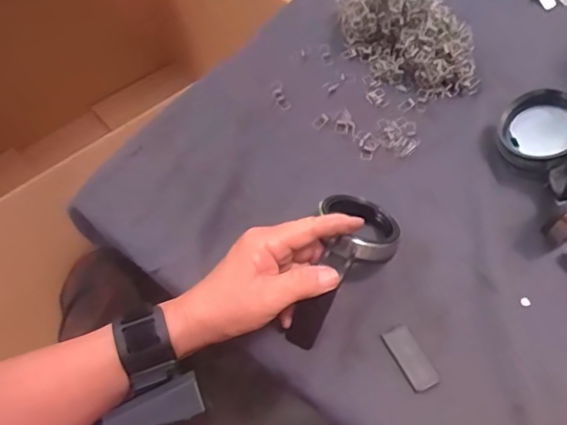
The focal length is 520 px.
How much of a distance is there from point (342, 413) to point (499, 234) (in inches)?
7.99

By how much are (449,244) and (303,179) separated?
0.464 feet

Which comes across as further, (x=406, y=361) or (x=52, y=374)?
(x=406, y=361)

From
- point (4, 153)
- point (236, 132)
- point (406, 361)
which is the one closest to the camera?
point (406, 361)

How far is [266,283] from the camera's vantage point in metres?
0.362

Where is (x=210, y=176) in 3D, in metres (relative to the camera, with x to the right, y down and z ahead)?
(-0.067, -0.033, 0.485)

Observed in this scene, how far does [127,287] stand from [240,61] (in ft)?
0.848

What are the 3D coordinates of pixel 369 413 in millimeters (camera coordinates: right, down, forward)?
(62, 146, 381)

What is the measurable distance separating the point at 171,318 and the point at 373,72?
1.104 ft

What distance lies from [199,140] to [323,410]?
0.881ft

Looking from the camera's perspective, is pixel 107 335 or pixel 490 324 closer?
pixel 107 335

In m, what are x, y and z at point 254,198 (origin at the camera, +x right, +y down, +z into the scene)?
(-0.026, -0.013, 0.478)

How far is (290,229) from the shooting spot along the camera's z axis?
1.253 feet

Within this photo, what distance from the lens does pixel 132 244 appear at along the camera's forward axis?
1.506 ft

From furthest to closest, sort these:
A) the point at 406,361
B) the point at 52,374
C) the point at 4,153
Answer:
the point at 4,153 → the point at 406,361 → the point at 52,374

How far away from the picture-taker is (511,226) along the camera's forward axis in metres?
0.454

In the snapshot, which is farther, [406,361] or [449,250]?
[449,250]

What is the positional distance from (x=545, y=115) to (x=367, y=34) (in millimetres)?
194

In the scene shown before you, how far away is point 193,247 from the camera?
1.492ft

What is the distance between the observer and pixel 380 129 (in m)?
0.510

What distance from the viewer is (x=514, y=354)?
1.301ft

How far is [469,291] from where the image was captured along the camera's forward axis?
16.73 inches

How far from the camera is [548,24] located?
1.948ft
